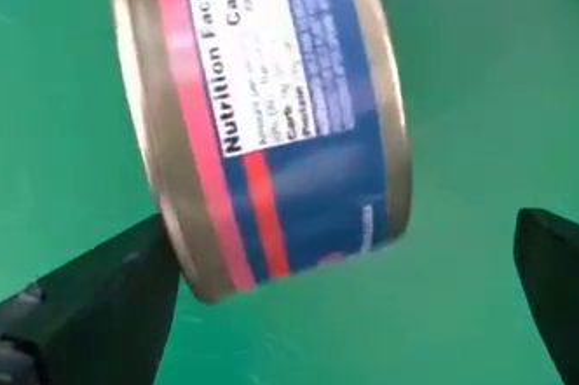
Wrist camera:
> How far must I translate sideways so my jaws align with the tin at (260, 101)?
1.5 cm to the left
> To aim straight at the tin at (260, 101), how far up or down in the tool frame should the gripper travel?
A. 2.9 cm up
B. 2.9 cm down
A
